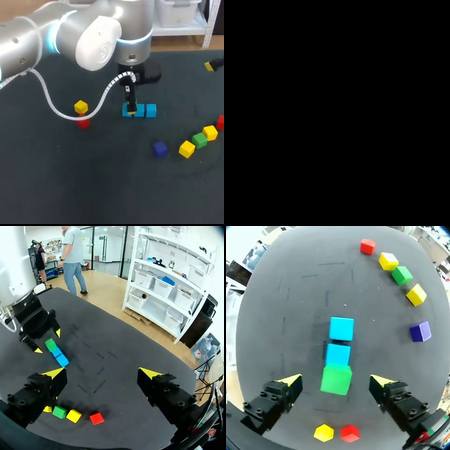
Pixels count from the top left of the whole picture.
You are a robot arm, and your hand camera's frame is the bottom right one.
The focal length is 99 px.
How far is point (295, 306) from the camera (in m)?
0.17
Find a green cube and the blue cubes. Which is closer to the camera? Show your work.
Green cube: pixel (336, 379), depth ≈ 10.1 cm
Blue cubes: pixel (341, 328), depth ≈ 12.9 cm
Compare the depths: 10.1 < 12.9
Closer: green cube
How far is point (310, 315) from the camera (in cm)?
16.6
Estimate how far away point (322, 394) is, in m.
0.16
